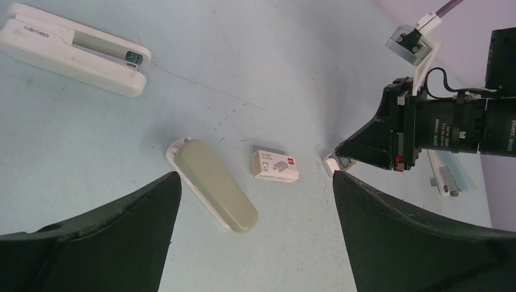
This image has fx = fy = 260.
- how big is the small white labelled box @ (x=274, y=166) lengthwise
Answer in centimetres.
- 5.8 cm
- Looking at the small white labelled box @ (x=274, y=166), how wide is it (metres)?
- 0.032 m
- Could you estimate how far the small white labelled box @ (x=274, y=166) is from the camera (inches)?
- 11.9 in
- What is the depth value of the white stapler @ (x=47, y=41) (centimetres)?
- 20.5 cm
